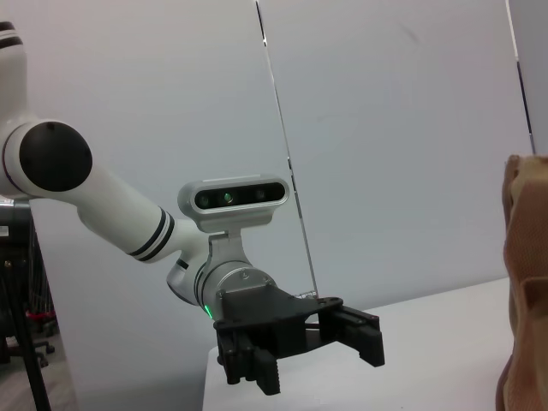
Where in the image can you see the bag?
(527, 282)

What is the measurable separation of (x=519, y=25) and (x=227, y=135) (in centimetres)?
50.7

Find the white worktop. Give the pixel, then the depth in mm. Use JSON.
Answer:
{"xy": [445, 330], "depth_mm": 734}

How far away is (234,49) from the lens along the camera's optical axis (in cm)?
83.5

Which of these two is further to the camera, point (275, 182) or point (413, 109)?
point (413, 109)

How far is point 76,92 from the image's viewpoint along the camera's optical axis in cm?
82.5

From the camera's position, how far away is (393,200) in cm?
87.8

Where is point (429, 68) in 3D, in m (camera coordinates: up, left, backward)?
(0.227, -0.246, -0.858)

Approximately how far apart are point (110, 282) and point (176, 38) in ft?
1.331

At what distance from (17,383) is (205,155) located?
2.629 m

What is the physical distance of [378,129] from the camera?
0.864 meters

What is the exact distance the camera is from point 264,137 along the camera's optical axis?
851mm

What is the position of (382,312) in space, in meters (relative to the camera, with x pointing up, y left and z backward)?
(-0.175, -0.169, -0.857)

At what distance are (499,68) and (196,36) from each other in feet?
1.637

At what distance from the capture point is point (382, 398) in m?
0.582

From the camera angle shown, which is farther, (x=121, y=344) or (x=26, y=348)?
(x=26, y=348)

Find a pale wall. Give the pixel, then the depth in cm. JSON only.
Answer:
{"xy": [403, 145], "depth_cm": 86.9}

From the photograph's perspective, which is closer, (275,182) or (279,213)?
(275,182)

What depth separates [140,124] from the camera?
837 millimetres

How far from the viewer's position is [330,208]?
2.860 ft
